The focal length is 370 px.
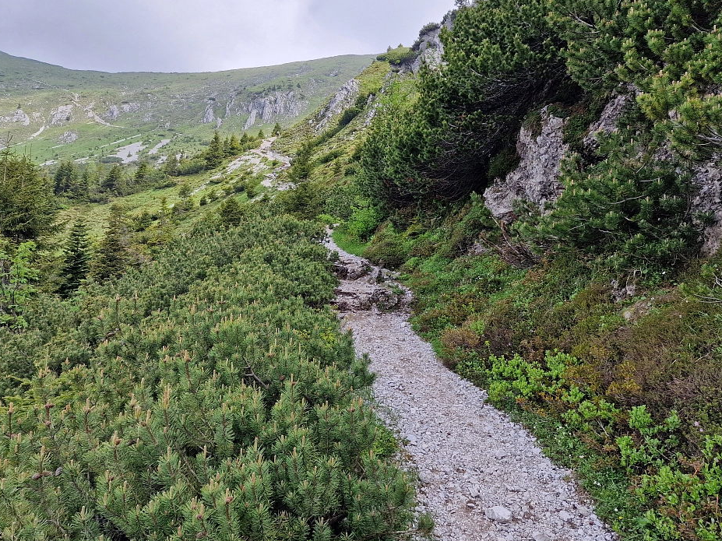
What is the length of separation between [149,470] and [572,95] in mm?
16362

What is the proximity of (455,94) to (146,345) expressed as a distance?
15060 mm

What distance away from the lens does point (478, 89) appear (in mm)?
14693

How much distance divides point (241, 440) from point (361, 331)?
28.9 ft

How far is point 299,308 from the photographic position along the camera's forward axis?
853 cm

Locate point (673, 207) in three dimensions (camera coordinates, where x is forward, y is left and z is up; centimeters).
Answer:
(763, -647, 131)

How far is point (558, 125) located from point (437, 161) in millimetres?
5500

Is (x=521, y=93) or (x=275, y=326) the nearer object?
(x=275, y=326)

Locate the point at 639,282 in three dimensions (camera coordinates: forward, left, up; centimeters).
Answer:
(831, -629, -26)

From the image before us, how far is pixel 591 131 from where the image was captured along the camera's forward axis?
38.9 feet

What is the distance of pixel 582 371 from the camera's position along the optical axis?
24.3 ft

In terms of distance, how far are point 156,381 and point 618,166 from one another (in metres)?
9.65

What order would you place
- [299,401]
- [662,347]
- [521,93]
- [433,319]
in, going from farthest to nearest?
[521,93] → [433,319] → [662,347] → [299,401]

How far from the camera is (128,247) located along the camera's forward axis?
28496mm

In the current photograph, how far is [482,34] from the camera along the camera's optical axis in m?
14.7

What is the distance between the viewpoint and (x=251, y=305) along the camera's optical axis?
7.97 m

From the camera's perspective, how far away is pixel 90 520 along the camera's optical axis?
126 inches

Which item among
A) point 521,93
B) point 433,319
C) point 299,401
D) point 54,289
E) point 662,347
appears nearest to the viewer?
point 299,401

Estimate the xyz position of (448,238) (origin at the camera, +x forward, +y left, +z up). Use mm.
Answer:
(17588, -4142, 1509)

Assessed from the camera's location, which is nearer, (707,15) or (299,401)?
(299,401)

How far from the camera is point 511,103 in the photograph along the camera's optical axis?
50.8ft

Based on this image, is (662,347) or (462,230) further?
(462,230)

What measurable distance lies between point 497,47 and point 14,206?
2365 centimetres
